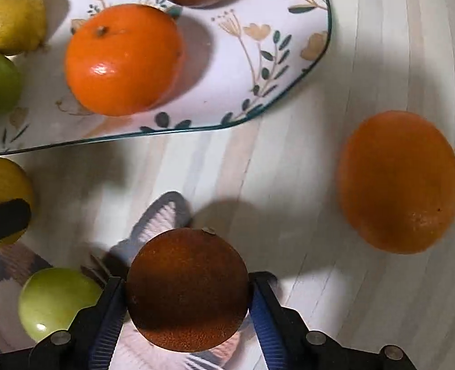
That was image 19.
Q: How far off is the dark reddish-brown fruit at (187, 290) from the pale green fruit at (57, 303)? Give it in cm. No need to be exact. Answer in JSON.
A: {"value_cm": 8}
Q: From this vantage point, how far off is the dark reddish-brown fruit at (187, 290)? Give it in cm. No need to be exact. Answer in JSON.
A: {"value_cm": 10}
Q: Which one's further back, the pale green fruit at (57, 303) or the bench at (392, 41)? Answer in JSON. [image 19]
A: {"value": "bench"}
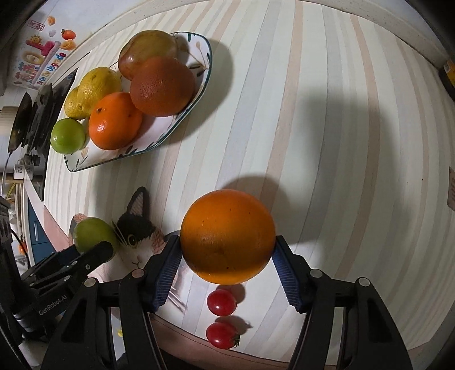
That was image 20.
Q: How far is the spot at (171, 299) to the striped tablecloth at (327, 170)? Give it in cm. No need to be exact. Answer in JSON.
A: {"value_cm": 18}
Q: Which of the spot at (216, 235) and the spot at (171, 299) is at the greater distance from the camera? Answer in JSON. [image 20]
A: {"value": "spot at (171, 299)"}
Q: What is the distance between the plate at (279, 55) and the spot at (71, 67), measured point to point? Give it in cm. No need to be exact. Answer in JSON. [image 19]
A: {"value_cm": 10}
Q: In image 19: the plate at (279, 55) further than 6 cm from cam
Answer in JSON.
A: {"value": true}
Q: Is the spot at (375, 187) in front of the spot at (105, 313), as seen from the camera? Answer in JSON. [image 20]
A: {"value": false}
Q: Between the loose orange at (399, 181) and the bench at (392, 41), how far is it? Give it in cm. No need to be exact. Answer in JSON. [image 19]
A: {"value_cm": 11}
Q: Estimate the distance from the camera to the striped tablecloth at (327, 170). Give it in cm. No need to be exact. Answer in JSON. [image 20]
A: {"value_cm": 12}
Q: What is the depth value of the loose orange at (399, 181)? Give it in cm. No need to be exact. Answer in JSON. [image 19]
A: {"value_cm": 9}
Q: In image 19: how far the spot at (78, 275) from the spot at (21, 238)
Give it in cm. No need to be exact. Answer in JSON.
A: {"value_cm": 8}
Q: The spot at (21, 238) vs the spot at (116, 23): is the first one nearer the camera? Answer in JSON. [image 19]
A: {"value": false}
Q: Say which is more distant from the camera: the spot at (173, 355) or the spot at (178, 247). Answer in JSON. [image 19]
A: {"value": "spot at (173, 355)"}
